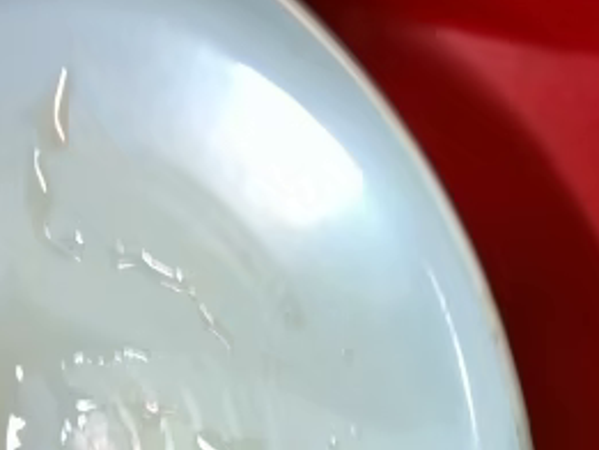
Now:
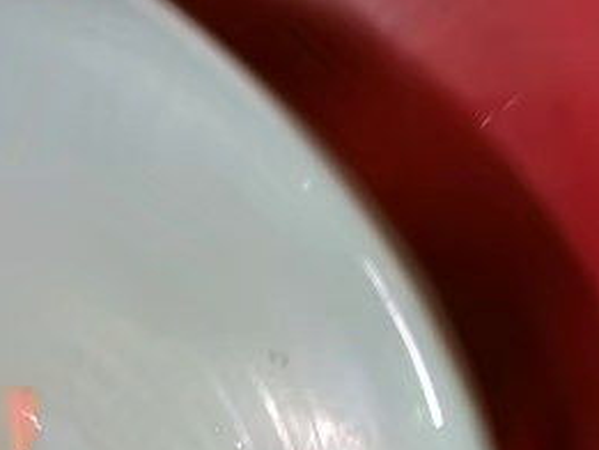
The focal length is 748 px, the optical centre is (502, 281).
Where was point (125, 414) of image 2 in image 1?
out of view
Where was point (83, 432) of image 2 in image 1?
out of view
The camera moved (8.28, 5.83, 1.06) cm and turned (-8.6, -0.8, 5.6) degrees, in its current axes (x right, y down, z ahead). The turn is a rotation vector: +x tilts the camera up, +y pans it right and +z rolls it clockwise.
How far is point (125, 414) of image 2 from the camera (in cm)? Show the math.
Match in image 1: out of view, so can't triangulate
Depth by eye ≈ 12.2 cm
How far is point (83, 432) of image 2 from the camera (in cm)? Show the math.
Match in image 1: out of view, so can't triangulate
Depth by eye ≈ 12.6 cm
